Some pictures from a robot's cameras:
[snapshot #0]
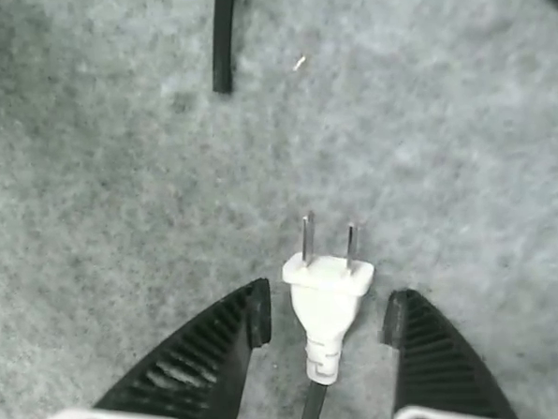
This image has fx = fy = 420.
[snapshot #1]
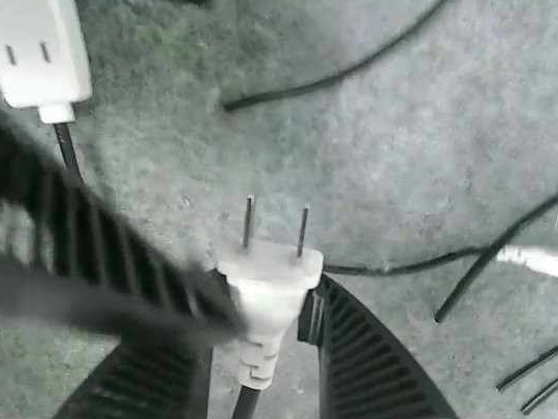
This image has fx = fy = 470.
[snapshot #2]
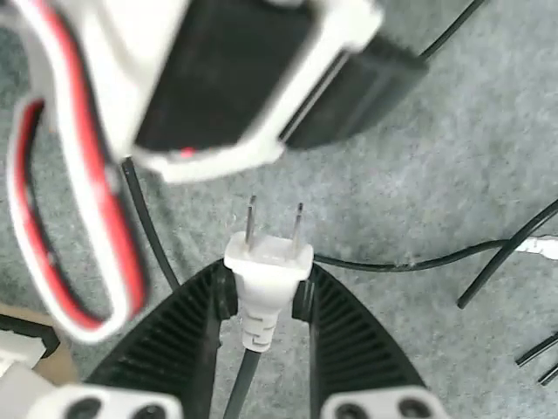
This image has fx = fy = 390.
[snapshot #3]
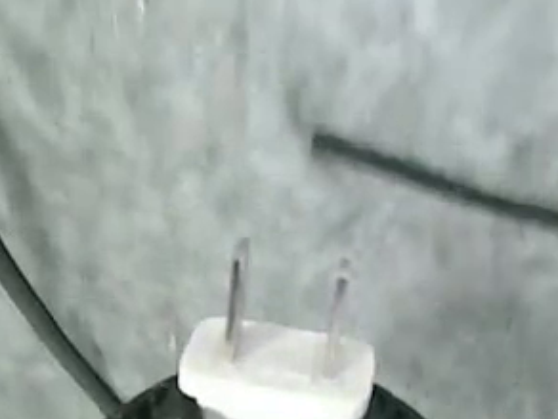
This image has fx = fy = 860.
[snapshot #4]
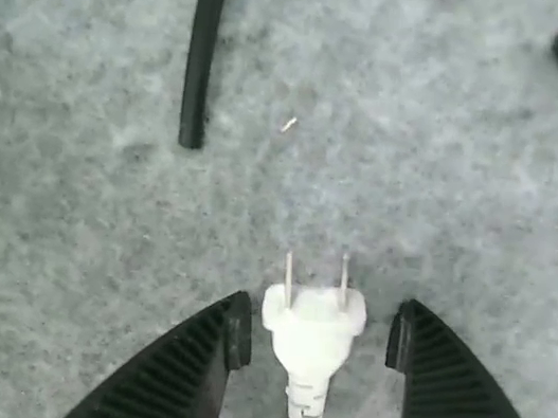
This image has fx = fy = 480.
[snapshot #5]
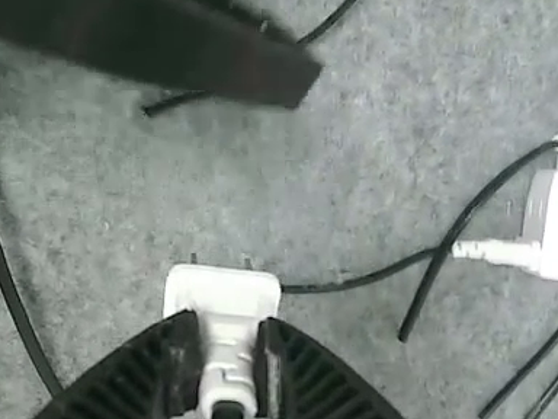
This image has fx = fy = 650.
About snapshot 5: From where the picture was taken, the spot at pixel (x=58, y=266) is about 26.1 cm away.
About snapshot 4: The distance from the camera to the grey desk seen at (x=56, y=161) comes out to 11.7 cm.
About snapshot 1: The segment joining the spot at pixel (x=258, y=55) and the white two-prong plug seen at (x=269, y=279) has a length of 12.3 cm.
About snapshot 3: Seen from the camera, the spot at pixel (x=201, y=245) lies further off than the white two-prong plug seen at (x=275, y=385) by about 5.9 cm.
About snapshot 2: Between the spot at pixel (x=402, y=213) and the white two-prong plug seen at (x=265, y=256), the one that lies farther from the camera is the spot at pixel (x=402, y=213).
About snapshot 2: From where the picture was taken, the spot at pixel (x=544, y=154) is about 20.7 cm away.
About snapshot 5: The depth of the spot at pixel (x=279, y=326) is 13.0 cm.
